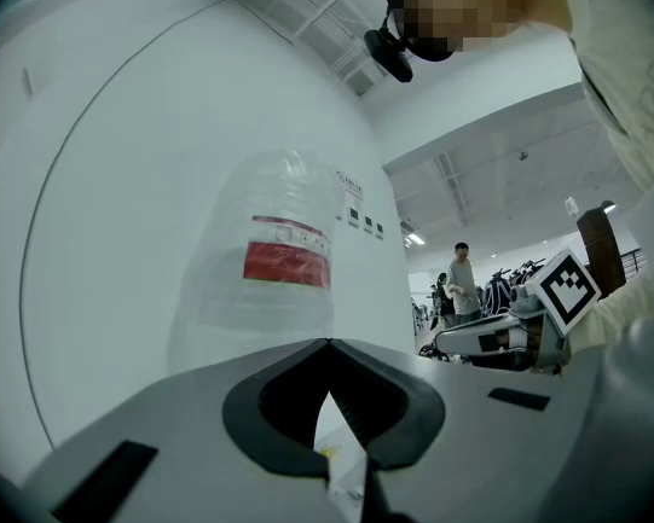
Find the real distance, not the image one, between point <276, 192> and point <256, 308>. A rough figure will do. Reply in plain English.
About 187 mm apart.
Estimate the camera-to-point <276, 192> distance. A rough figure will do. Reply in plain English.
Around 287 mm.
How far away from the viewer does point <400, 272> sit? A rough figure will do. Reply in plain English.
It's roughly 1227 mm from the lens.
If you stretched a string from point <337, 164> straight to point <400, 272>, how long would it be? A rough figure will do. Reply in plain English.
Approximately 828 mm.
